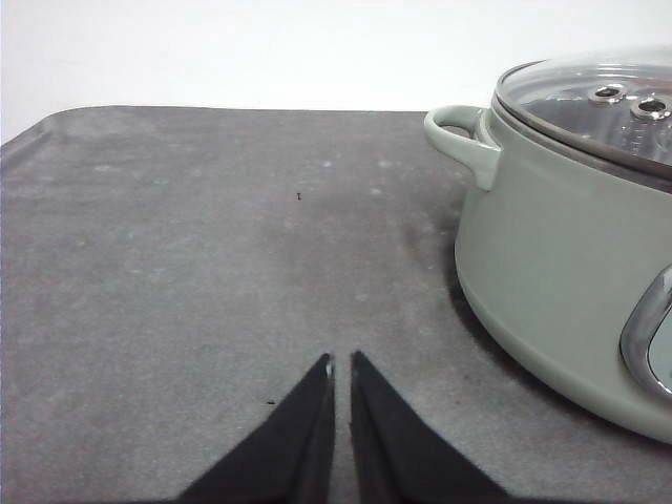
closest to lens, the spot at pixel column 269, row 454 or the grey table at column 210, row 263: the spot at pixel column 269, row 454
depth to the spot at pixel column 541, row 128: 23 centimetres
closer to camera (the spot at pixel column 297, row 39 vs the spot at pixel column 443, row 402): the spot at pixel column 443, row 402
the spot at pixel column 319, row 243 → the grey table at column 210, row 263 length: 9 centimetres
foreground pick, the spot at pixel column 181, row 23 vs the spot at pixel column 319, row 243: the spot at pixel column 319, row 243
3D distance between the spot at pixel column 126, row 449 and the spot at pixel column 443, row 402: 16 centimetres
